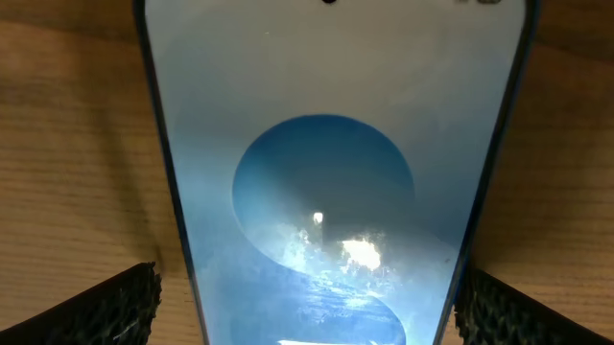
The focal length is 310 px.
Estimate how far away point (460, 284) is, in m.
0.097
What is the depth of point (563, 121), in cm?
7.3
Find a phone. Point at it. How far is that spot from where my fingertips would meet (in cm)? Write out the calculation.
Where the fingertips would meet: at (306, 283), depth ≈ 9.5 cm
Phone: at (333, 101), depth ≈ 6.7 cm
Ahead = object depth − fingertip depth = 6.7 − 9.5 = -2.8 cm
Right of the fingertips ≈ 0.6 cm
Down from the fingertips ≈ -4.9 cm
Straight-line distance = √(ahead² + right² + down²) = √((-2.8)² + 0.6² + (-4.9)²) = 5.7 cm
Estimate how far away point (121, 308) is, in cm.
8.0
